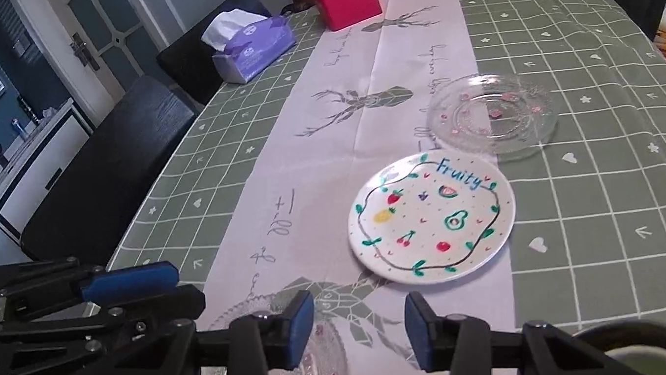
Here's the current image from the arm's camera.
Given the purple tissue box and the fruit-painted plate @ column 429, row 219, return the one farther from the camera.
(1) the purple tissue box
(2) the fruit-painted plate
1
Confirm or deny: the fruit-painted plate @ column 429, row 219 is wider than 30 centimeters.
(1) Yes
(2) No
2
